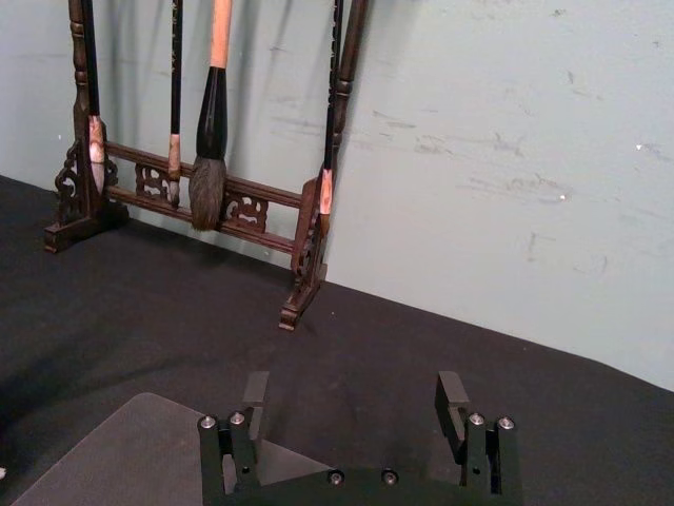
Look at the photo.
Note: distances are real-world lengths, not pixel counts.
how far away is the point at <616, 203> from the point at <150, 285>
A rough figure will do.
Approximately 41 centimetres.
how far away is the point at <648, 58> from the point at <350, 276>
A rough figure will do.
Approximately 30 centimetres.
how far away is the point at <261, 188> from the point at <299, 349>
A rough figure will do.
Approximately 15 centimetres.
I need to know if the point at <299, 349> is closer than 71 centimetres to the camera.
yes
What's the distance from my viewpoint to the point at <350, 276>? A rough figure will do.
It's about 44 centimetres away.
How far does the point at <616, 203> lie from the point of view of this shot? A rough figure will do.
Close to 34 centimetres.
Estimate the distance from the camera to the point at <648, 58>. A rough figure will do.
It's roughly 30 centimetres from the lens.
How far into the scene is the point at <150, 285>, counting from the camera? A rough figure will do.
Its depth is about 39 centimetres.
